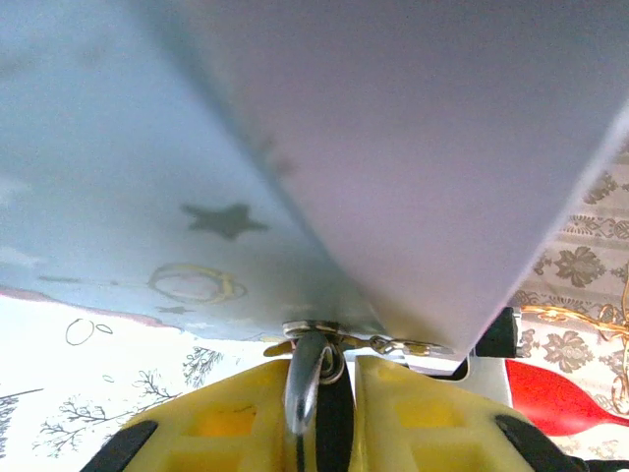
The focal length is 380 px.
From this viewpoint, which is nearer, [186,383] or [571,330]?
[186,383]

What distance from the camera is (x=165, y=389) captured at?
0.15 meters

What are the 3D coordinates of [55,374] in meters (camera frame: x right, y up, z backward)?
(-0.071, -0.037, -0.103)

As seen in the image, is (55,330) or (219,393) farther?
(55,330)

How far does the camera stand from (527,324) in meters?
0.64

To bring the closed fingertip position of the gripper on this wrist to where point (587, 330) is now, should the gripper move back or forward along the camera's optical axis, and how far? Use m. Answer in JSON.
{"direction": "forward", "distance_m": 0.511}

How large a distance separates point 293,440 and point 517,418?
0.04 metres

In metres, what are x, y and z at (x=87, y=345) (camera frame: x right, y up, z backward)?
(-0.067, -0.032, -0.111)

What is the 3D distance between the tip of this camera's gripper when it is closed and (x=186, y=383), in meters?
0.09

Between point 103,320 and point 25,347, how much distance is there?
0.02 metres

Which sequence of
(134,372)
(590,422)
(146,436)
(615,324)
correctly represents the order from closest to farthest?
(146,436)
(134,372)
(590,422)
(615,324)

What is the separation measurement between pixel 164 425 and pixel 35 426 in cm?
6.3

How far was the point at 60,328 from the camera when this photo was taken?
102 mm

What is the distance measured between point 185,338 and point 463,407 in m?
0.12

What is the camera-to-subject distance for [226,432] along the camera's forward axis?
67mm

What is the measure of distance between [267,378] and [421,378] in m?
0.03

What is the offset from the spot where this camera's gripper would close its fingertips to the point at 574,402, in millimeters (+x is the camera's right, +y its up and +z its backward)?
(305, -164, -359)

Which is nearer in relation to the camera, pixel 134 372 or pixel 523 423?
pixel 523 423

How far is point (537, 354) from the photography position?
0.62m

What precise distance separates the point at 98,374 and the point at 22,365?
0.081 feet

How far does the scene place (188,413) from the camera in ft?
0.22

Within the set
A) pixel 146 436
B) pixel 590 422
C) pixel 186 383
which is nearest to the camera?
pixel 146 436

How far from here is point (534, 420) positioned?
0.45 metres

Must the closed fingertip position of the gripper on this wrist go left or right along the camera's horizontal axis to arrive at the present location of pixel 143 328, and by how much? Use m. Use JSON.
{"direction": "left", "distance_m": 0.061}

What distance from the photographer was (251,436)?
0.06 meters

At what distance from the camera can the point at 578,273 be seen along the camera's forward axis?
0.63 metres

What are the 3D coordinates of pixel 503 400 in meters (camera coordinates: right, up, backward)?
(0.083, -0.073, -0.169)
